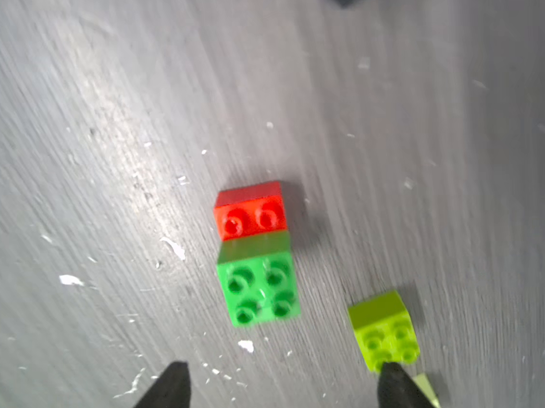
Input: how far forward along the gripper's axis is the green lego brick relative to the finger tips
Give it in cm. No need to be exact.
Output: 5
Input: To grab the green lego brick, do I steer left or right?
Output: left
